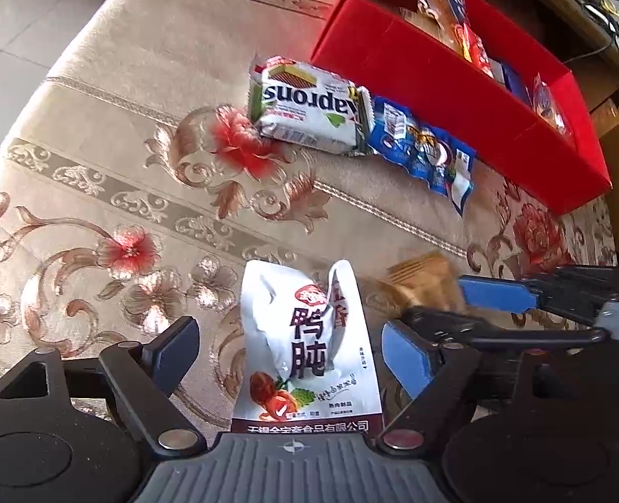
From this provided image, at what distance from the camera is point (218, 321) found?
0.171 m

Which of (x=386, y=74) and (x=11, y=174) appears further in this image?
(x=386, y=74)

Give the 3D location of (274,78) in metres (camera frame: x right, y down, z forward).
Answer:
(-0.020, -0.105, 0.215)

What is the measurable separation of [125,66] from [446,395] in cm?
23.7

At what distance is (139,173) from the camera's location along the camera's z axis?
17.9cm

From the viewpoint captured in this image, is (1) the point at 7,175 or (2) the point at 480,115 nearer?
(1) the point at 7,175

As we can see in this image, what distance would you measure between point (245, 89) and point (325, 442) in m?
0.216

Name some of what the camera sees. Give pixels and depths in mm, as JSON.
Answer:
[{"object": "white pouch", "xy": [305, 354], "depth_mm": 146}, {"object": "white wafer pack", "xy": [310, 108], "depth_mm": 216}, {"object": "red box", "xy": [448, 98], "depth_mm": 252}, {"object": "blue snack pack", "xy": [422, 149], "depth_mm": 242}]

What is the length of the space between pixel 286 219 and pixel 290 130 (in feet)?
0.172

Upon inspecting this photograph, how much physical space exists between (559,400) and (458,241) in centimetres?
19.7

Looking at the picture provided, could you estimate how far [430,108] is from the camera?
265 millimetres

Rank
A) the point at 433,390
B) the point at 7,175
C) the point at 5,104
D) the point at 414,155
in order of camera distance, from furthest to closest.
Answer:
1. the point at 5,104
2. the point at 414,155
3. the point at 7,175
4. the point at 433,390

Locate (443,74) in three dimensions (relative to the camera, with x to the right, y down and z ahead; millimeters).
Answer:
(95, -122, 234)

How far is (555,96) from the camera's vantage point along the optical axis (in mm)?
363

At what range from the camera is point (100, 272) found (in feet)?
0.512

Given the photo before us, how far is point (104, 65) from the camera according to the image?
0.191 metres

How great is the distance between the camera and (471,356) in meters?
0.095

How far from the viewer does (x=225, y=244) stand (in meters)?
0.185
